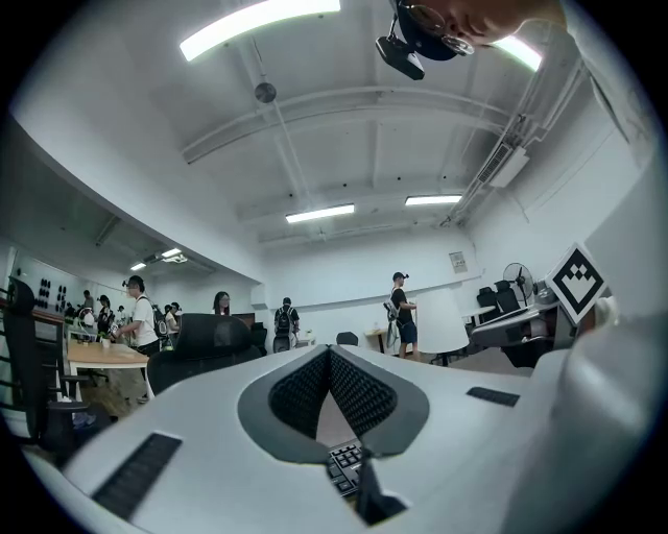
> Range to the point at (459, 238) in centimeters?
approximately 391 centimetres
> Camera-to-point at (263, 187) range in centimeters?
approximately 270 centimetres
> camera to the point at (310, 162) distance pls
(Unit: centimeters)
approximately 237 centimetres
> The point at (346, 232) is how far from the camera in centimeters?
approximately 389 centimetres
